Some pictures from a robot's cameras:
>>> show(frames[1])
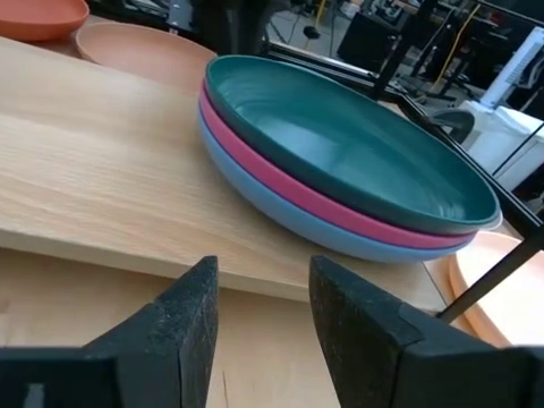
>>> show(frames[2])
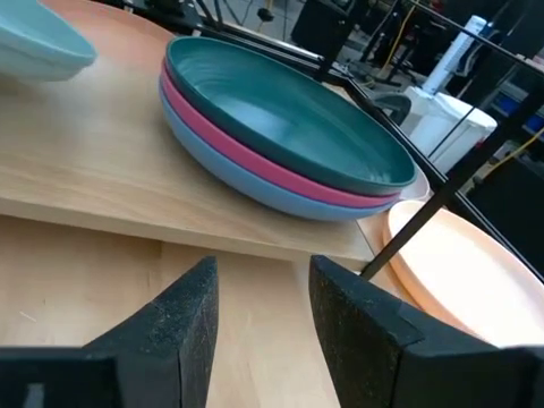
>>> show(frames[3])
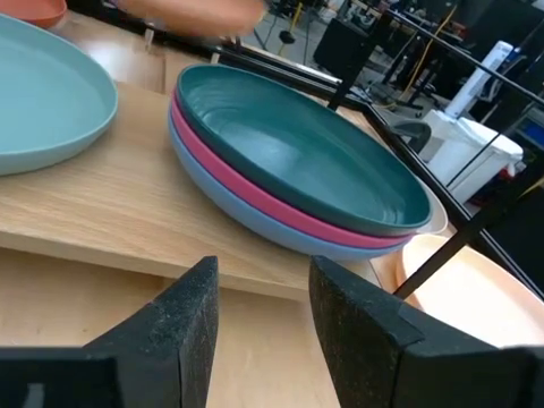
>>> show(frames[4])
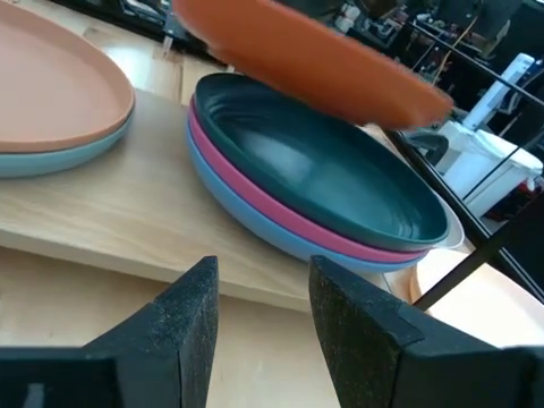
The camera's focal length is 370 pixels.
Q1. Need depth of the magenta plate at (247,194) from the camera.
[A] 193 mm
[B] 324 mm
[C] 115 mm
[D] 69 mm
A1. [A]

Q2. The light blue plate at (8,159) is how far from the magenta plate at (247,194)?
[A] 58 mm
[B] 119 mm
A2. [B]

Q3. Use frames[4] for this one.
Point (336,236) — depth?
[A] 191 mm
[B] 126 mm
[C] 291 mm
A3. [A]

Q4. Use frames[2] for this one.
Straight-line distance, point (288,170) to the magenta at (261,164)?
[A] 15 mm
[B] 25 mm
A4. [A]

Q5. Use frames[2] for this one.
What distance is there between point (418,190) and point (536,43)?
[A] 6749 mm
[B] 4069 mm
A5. [B]

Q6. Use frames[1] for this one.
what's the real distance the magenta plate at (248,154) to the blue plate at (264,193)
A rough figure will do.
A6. 20 mm

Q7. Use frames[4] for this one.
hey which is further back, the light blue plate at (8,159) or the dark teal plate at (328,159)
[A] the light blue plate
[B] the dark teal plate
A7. [B]

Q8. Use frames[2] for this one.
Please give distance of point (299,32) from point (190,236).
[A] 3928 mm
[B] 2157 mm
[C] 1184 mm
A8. [A]

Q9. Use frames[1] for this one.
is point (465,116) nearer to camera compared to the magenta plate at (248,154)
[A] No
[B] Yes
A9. [A]

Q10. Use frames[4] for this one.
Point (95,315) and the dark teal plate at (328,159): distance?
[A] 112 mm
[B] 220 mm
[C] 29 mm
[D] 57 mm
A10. [B]

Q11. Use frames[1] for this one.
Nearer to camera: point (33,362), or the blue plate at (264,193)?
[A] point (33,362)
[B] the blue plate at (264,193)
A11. [A]

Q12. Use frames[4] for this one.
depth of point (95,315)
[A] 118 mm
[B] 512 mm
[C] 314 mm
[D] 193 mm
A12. [D]

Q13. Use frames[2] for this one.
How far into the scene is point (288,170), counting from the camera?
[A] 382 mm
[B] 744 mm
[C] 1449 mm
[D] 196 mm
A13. [D]

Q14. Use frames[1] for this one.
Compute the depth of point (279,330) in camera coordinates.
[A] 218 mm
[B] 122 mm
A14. [A]

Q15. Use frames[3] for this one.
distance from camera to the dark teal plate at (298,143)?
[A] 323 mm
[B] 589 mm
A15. [A]

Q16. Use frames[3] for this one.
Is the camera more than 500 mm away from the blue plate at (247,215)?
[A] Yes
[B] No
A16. [B]

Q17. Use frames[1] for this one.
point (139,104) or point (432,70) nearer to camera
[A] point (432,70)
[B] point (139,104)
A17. [B]

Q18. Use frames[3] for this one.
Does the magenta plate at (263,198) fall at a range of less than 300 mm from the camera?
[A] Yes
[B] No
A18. [A]

